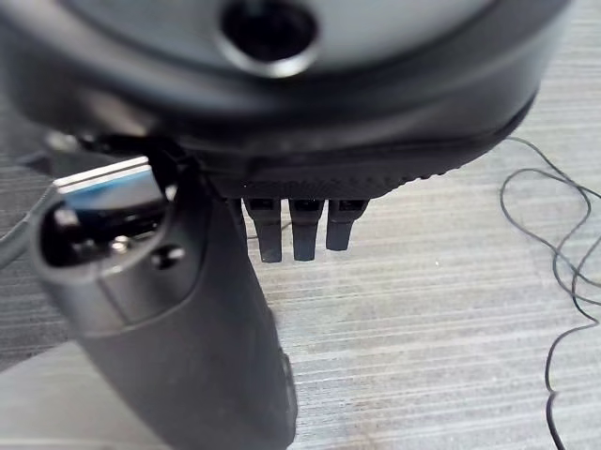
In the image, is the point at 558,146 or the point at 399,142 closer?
the point at 399,142

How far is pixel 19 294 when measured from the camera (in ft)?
1.989

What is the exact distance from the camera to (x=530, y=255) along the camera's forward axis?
0.668 metres

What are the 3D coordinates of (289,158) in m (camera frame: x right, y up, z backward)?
(-0.002, 0.016, -0.060)

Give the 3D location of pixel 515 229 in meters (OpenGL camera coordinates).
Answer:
(0.525, 0.014, -0.690)

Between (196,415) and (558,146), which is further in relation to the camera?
(558,146)

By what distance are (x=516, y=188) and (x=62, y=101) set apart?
912 millimetres

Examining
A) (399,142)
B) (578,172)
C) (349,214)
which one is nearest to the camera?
(399,142)

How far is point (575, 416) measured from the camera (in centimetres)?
56.8

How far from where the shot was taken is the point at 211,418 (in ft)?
0.215

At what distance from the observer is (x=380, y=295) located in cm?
63.9

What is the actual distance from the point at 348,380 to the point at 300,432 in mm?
143

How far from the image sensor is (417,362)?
0.603m

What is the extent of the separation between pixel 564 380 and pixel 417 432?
33.2 cm

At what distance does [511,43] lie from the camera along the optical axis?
47 mm

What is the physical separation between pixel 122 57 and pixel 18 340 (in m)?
0.813

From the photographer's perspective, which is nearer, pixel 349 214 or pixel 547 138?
pixel 349 214

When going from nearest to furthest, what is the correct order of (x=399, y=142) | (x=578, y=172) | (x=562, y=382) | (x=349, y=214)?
1. (x=399, y=142)
2. (x=349, y=214)
3. (x=562, y=382)
4. (x=578, y=172)

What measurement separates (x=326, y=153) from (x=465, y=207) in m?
0.754

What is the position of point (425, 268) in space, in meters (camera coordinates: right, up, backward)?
(0.291, -0.078, -0.653)

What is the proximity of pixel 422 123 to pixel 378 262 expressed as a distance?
0.629m

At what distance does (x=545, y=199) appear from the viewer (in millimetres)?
722

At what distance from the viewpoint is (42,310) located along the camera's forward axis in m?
0.599
